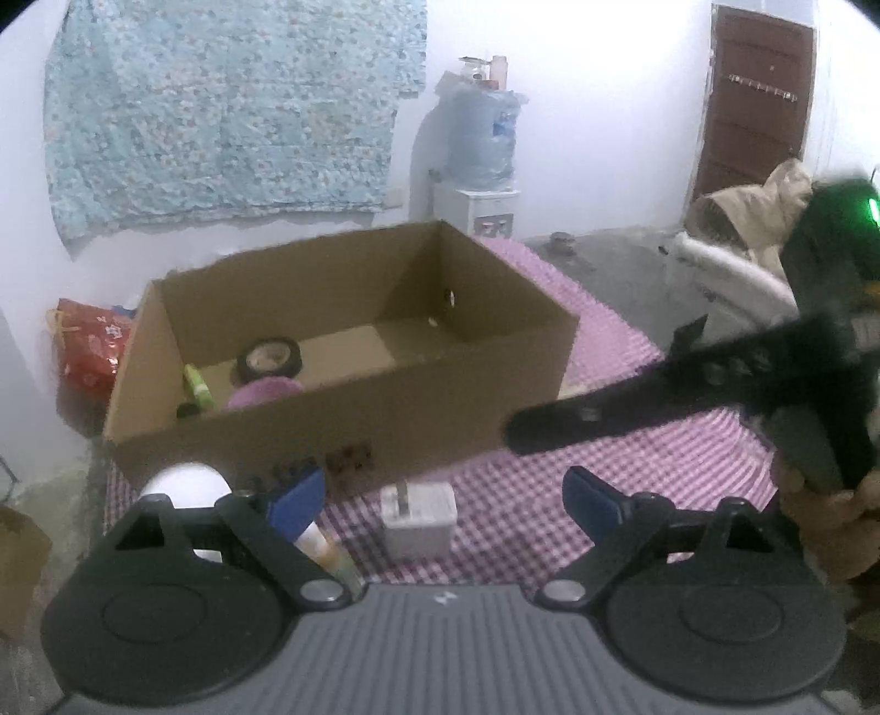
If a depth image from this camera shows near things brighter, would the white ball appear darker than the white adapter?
No.
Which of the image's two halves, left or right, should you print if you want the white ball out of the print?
Right.
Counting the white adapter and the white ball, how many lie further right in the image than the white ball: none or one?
One.
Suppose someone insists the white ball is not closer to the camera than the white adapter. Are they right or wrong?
Wrong.
